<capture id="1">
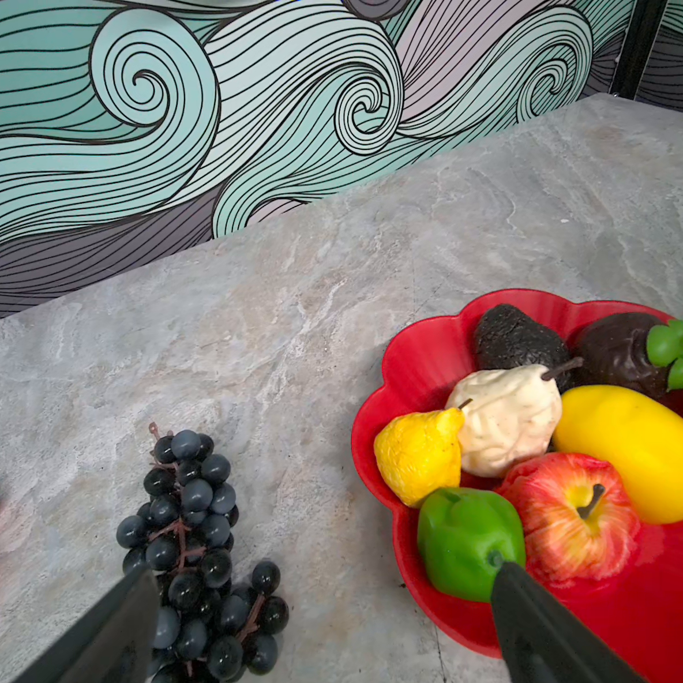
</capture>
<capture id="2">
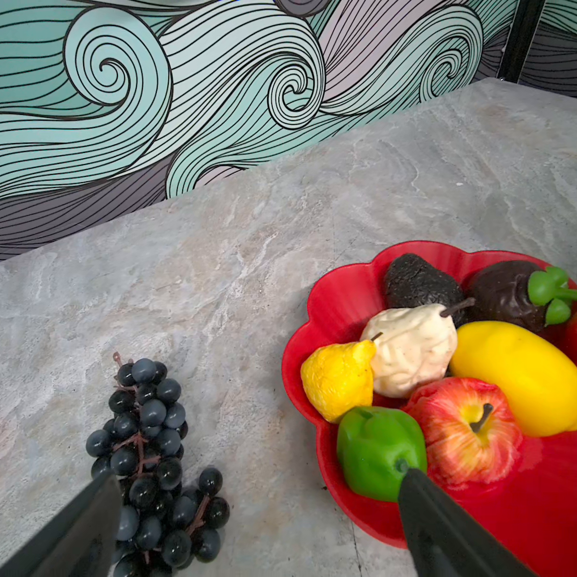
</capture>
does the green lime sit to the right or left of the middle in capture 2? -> Right.
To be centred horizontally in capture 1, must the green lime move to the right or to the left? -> Left.
